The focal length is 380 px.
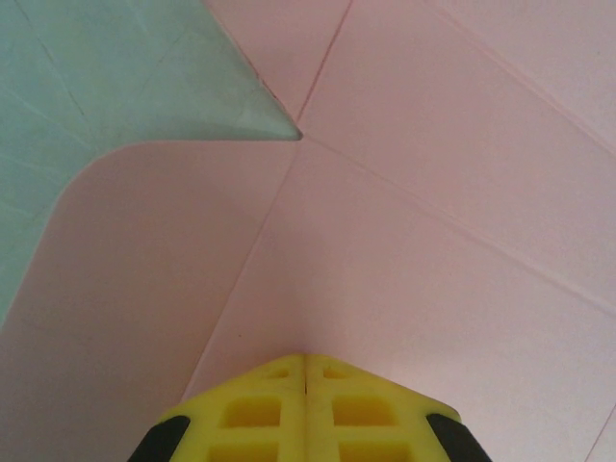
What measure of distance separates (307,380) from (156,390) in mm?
36

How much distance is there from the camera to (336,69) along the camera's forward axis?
0.274ft

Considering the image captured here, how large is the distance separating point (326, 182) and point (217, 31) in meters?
0.04

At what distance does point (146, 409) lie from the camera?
85 millimetres

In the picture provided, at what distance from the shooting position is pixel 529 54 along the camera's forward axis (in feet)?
0.32

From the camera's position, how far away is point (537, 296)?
11.1cm

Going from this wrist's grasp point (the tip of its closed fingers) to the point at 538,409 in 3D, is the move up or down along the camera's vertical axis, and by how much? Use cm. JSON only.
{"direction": "down", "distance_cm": 2.2}

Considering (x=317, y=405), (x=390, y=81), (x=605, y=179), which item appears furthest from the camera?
(x=605, y=179)

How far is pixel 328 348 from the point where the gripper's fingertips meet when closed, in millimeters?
9

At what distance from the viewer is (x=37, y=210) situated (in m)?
0.07

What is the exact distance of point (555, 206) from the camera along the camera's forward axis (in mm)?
107

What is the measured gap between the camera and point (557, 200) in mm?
107

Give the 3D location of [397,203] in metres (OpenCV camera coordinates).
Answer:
(0.023, -0.007, 0.093)

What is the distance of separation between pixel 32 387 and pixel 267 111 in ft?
0.25

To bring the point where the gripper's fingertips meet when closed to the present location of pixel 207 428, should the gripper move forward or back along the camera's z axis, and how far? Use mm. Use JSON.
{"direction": "back", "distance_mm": 33}

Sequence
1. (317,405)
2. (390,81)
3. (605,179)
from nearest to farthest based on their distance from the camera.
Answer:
1. (317,405)
2. (390,81)
3. (605,179)

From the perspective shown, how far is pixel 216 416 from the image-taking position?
64mm

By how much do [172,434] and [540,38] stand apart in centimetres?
12.1

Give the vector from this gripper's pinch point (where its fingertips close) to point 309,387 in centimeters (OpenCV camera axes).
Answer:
(0.1, -0.5, -2.1)

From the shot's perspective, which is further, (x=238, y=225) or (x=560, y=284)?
(x=560, y=284)

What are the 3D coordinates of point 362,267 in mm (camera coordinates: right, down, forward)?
(15, 9, 94)

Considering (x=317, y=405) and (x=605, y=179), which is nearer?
(x=317, y=405)

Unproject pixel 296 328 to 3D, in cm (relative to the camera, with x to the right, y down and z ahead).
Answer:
(-0.1, 2.3, 9.2)

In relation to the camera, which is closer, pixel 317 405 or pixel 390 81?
pixel 317 405

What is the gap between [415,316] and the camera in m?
0.10

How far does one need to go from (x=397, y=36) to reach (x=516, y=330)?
89 millimetres

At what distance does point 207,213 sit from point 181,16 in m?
0.04
